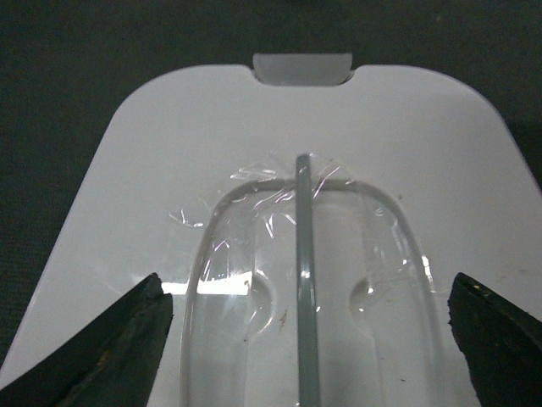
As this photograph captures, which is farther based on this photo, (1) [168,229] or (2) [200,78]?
(2) [200,78]

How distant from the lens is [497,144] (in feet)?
0.57

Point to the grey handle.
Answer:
(304, 280)

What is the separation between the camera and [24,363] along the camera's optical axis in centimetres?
12.2

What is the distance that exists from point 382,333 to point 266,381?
4.6cm

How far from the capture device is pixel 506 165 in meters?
0.17

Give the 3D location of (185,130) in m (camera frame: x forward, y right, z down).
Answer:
(0.181, -0.049, -0.043)

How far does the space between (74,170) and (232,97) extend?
0.10 meters

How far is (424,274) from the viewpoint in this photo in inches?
5.32

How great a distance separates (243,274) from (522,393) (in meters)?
0.09

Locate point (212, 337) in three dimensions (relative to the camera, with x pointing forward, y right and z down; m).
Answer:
(0.125, -0.023, 0.046)

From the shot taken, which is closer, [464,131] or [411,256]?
[411,256]

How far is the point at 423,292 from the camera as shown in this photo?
13.1 cm

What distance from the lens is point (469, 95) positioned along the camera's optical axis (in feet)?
0.65

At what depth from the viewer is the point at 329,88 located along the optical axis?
19.2cm

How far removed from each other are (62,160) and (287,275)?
155mm

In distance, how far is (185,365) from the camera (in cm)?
12.2

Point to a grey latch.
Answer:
(302, 69)

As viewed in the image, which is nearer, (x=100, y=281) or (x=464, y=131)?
(x=100, y=281)
